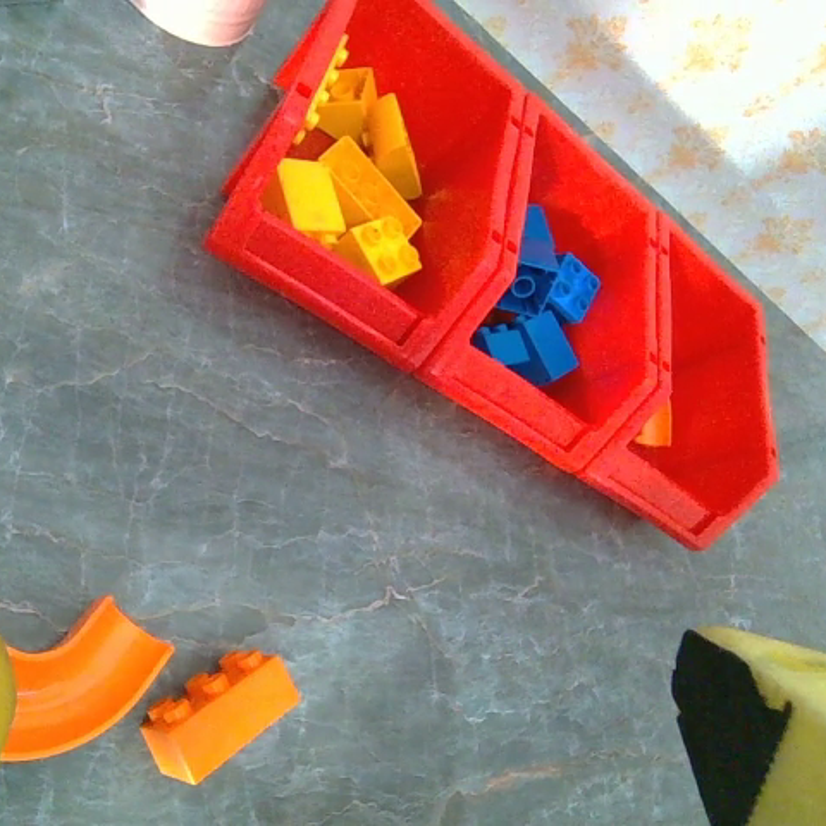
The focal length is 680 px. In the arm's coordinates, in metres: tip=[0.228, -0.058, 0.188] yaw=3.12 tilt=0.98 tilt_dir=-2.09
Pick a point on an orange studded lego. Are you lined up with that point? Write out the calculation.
Orange studded lego: pixel (195, 732)
Spot straight below the gripper: (56, 671)
Error right in the image ≈ 0.044 m
Error up in the image ≈ -0.019 m
Image right, in the arm's axes = (cos(yaw), sin(yaw)) = (cos(3.12), sin(3.12)) = (-1.000, 0.022)
Image up, in the arm's axes = (-sin(yaw), cos(yaw)) = (-0.022, -1.000)
Move = error right × image right + error up × image up = 0.044 × (-1.000, 0.022) + (-0.019) × (-0.022, -1.000) = (-0.044, 0.020) m
Target = tip + move = (0.228, -0.058) + (-0.044, 0.020) = (0.184, -0.038) m
Distance to move = √((-0.044)² + 0.020²) = 0.048 m
Lined up (within 0.02 m)? 0.048 ≥ 0.02, so no
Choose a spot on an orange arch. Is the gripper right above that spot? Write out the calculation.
Orange arch: pixel (76, 687)
Spot straight below the gripper: (56, 671)
Error right in the image ≈ 0.008 m
Error up in the image ≈ -0.005 m
Image right, in the arm's axes = (cos(yaw), sin(yaw)) = (cos(3.12), sin(3.12)) = (-1.000, 0.022)
Image up, in the arm's axes = (-sin(yaw), cos(yaw)) = (-0.022, -1.000)
Move = error right × image right + error up × image up = 0.008 × (-1.000, 0.022) + (-0.005) × (-0.022, -1.000) = (-0.008, 0.005) m
Target = tip + move = (0.228, -0.058) + (-0.008, 0.005) = (0.220, -0.053) m
Distance to move = √((-0.008)² + 0.005²) = 0.009 m
Lined up (within 0.02 m)? 0.009 < 0.02, so yes
